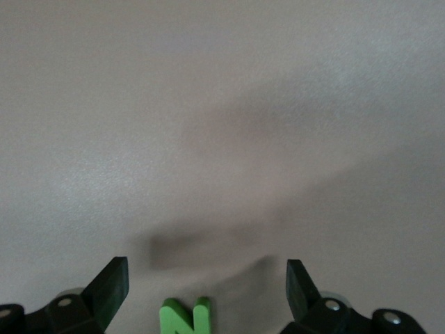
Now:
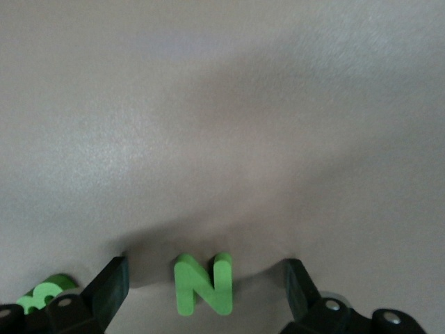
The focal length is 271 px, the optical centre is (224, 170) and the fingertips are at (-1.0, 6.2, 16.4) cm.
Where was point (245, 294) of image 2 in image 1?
[222, 330]
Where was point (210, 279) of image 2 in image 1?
[190, 322]
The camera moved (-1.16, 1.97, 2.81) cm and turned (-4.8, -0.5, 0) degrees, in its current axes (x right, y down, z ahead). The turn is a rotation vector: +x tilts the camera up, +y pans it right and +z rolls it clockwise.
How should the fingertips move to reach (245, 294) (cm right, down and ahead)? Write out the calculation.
Same point in image 1: (222, 330)
Lens distortion: small
Without the rotation = (222, 330) rotated by (4.8, 0.5, 0) degrees = (224, 301)
Shift in x = 224 - 245 = -21 px
Pixels from centre = 224 - 224 = 0 px
Depth = (focal length * move right - pixels from centre * move ahead) / shift = (271 * (-1.16) - 0 * 2.81) / (-21) = (-314.36 - 0) / (-21) = -314.36 / (-21) = 15.0 cm
Right of the camera ≈ 1.1 cm
Down from the camera ≈ 7.0 cm
Offset = (right, down, depth) - fingertips = (1.1, 7.0, 15.0) - (-1.0, 6.2, 16.4) = (2.1, 0.8, -1.4) cm
If I closed now, would that point be between the fingertips? maybe
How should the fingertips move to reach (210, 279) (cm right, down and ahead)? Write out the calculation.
Same point in image 1: (190, 322)
Lens distortion: small
Without the rotation = (190, 322) rotated by (4.8, 0.5, 0) degrees = (194, 293)
Shift in x = 194 - 210 = -16 px
Pixels from centre = 194 - 224 = -30 px
Depth = (focal length * move right - pixels from centre * move ahead) / shift = (271 * (-1.16) - (-30) * 2.81) / (-16) = (-314.36 - (-84.3)) / (-16) = -230.06 / (-16) = 14.4 cm
Right of the camera = (x - centre x) * depth / focal length = (210 - 224) * 14.4 / 271 = -0.7 cm
Down from the camera = (y - centre y) * depth / focal length = (279 - 170) * 14.4 / 271 = 5.8 cm
Offset = (right, down, depth) - fingertips = (-0.7, 5.8, 14.4) - (-1.0, 6.2, 16.4) = (0.3, -0.4, -2.0) cm
If I closed now, would that point be between the fingertips? yes
